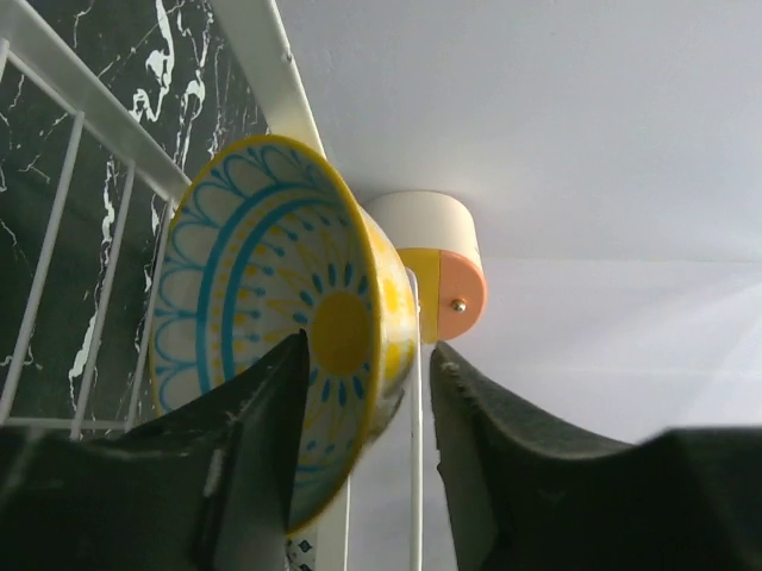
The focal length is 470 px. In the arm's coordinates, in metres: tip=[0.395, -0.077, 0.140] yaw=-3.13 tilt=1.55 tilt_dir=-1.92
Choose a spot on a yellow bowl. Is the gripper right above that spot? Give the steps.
Yellow bowl: pixel (276, 255)
Spot straight below the gripper: (2, 350)
Offset right in the image ≈ 0.003 m
Offset up in the image ≈ 0.035 m
Image right, in the arm's axes = (cos(yaw), sin(yaw)) = (cos(-3.13), sin(-3.13)) = (-1.000, -0.012)
Image up, in the arm's axes = (-sin(yaw), cos(yaw)) = (0.012, -1.000)
Move = offset right × image right + offset up × image up = 0.003 × (-1.000, -0.012) + 0.035 × (0.012, -1.000) = (-0.003, -0.035) m
New position = tip + move = (0.395, -0.077) + (-0.003, -0.035) = (0.392, -0.112) m
Distance to move = √((-0.003)² + (-0.035)²) = 0.035 m
Lined up (within 0.02 m)? 0.035 ≥ 0.02, so no
